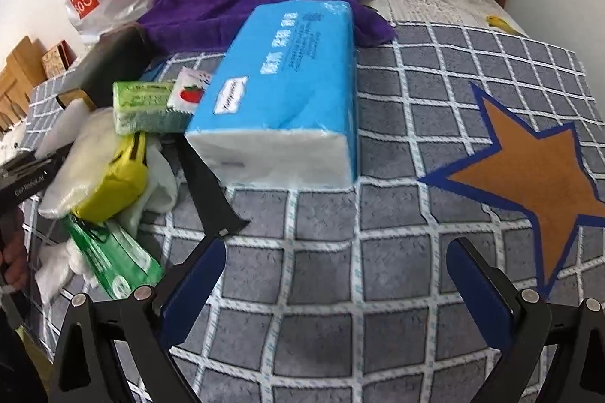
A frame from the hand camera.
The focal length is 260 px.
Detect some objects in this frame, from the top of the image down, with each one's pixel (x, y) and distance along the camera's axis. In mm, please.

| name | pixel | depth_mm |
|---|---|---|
| green tissue pack | [138, 106] | 144 |
| blue tissue pack | [278, 110] | 126 |
| yellow pouch | [125, 178] | 120 |
| white plastic bag | [159, 196] | 146 |
| black strap | [218, 219] | 150 |

